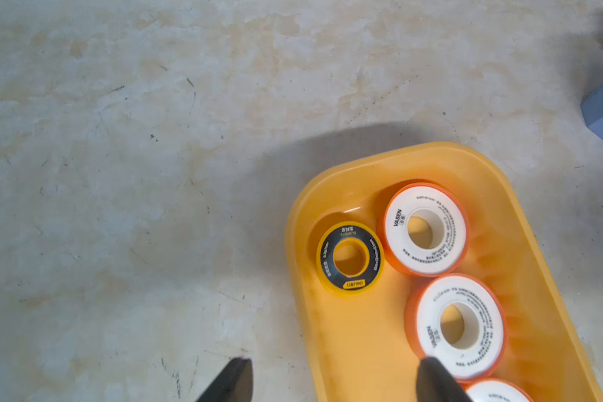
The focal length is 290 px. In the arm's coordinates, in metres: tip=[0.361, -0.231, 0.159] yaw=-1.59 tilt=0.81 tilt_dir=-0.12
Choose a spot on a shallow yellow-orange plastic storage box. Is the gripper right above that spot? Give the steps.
Shallow yellow-orange plastic storage box: pixel (362, 360)
Where the gripper would land: (323, 338)
Gap right in the image ~ 0.030 m
Gap up in the image ~ -0.015 m
Image right, in the arm's axes = (cos(yaw), sin(yaw)) = (cos(-1.59), sin(-1.59)) = (-0.019, -1.000)
Image up, in the arm's axes = (-sin(yaw), cos(yaw)) = (1.000, -0.019)
Move = gap right * image right + gap up * image up = 0.030 * (-0.019, -1.000) + (-0.015) * (1.000, -0.019) = (-0.016, -0.030) m
Goal = tip + move = (0.361, -0.231) + (-0.016, -0.030) = (0.345, -0.261) m
Distance to move = sqrt((-0.016)**2 + (-0.030)**2) = 0.034 m
Lined up (within 0.02 m)? 0.034 >= 0.02, so no
